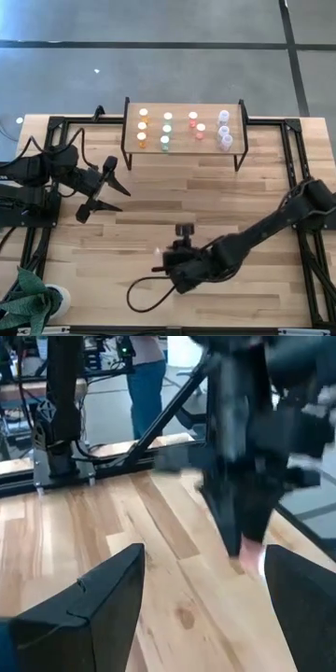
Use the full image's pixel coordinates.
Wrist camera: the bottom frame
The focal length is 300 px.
What distance separates the point at (65, 429) from the camera?
a: 15.5 inches
b: 24.6 inches
b

Check whether the distance from the camera to the point at (208, 563) exceeds 7 inches.
a: No
b: Yes
b

Depth estimate for the point at (96, 446), please.
a: 31.7 inches
b: 52.9 inches
a

